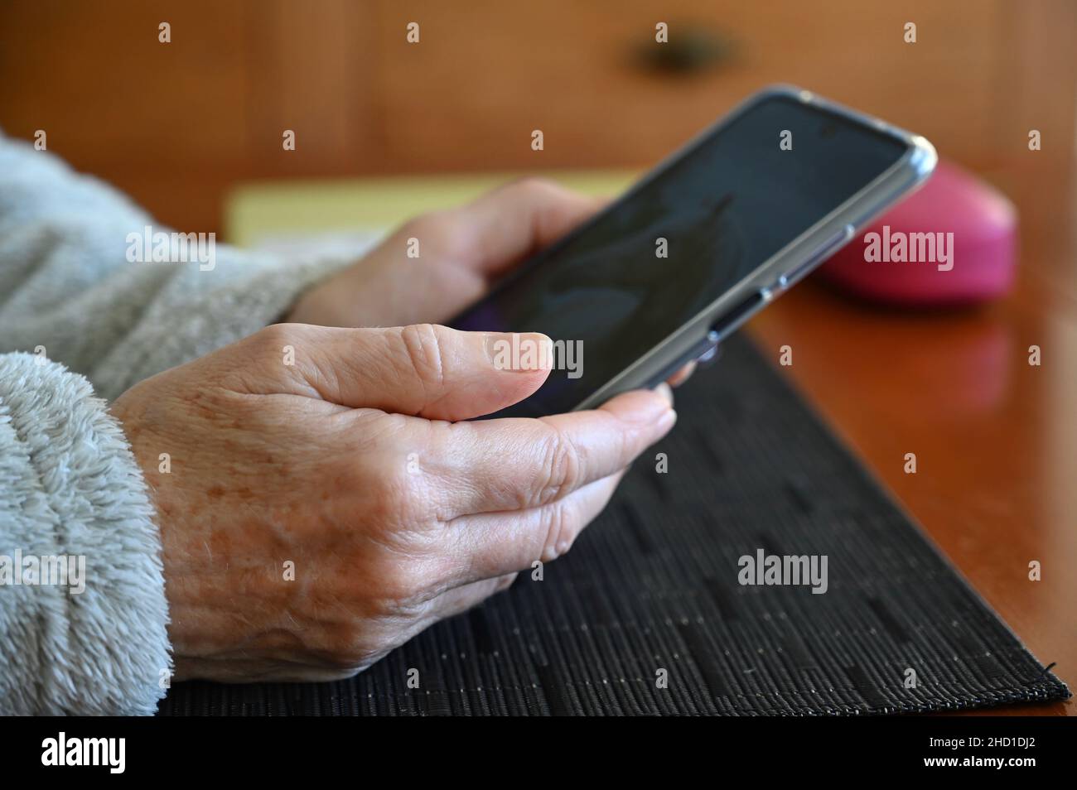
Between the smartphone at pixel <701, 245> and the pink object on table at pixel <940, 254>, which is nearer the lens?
That would be the smartphone.
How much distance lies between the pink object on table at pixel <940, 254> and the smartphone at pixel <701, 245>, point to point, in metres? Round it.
They're about 0.17 m apart.
